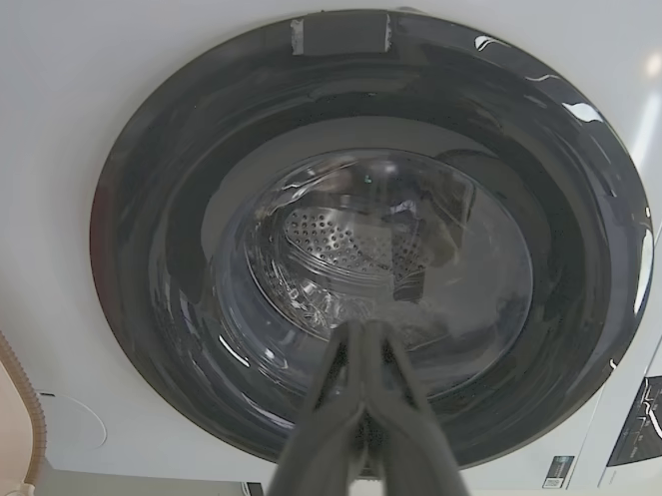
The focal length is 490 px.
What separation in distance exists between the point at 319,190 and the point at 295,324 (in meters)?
0.162

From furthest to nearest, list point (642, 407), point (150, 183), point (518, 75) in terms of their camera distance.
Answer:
point (642, 407) → point (150, 183) → point (518, 75)

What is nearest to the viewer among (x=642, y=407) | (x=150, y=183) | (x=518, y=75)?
(x=518, y=75)

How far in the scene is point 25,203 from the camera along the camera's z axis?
45.0 cm

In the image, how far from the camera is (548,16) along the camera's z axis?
32.0 centimetres

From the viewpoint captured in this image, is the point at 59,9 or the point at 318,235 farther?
the point at 318,235

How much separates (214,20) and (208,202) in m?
0.145

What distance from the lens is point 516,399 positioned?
47.7cm

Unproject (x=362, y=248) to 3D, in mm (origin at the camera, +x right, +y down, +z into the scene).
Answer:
(31, 1, 474)

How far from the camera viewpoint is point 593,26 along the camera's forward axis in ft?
1.044

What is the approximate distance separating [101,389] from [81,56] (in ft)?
1.211

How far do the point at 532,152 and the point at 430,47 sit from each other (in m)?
0.111

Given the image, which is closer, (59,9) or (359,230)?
(59,9)

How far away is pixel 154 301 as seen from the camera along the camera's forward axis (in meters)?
0.466

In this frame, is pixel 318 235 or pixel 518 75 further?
pixel 318 235

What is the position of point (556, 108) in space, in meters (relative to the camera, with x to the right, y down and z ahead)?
(0.163, -0.101, 0.339)

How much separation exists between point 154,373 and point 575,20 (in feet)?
1.594

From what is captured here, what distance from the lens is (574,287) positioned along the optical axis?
0.408 m

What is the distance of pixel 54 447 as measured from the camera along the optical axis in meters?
0.638

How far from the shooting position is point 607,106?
1.128 feet

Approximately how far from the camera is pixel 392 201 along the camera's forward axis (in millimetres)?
437

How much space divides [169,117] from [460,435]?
16.51 inches

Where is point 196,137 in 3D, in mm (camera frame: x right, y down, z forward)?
(-104, -86, 385)
